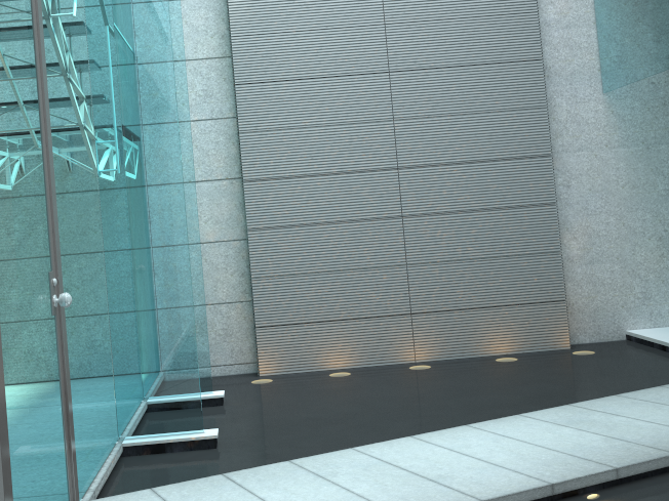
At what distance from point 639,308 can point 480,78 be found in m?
1.86

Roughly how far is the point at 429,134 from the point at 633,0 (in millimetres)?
1447

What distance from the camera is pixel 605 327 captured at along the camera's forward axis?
6176 millimetres

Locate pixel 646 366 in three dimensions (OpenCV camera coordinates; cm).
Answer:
(171, 63, 521)

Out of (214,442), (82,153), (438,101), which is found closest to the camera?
(82,153)

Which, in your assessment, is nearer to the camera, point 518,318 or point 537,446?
point 537,446

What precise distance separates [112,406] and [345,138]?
255cm

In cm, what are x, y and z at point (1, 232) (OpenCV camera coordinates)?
(-89, -5, 238)

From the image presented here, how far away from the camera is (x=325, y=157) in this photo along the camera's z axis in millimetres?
5781

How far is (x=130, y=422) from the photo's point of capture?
4025 millimetres

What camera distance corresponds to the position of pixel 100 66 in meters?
3.97

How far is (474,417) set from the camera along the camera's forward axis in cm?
426

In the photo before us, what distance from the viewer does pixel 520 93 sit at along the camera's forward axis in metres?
5.89

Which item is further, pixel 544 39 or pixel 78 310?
pixel 544 39

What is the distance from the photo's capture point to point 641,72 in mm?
5525

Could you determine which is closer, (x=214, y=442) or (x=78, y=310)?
(x=78, y=310)

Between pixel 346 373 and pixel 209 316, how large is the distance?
0.97 metres

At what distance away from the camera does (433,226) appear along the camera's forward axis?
19.2 feet

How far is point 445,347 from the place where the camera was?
232 inches

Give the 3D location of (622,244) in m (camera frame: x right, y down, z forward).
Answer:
(1.89, -0.05, 6.17)

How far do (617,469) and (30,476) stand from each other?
187 centimetres

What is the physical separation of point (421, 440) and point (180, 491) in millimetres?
1004

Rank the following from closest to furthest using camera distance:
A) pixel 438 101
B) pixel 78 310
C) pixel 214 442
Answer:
pixel 78 310 < pixel 214 442 < pixel 438 101
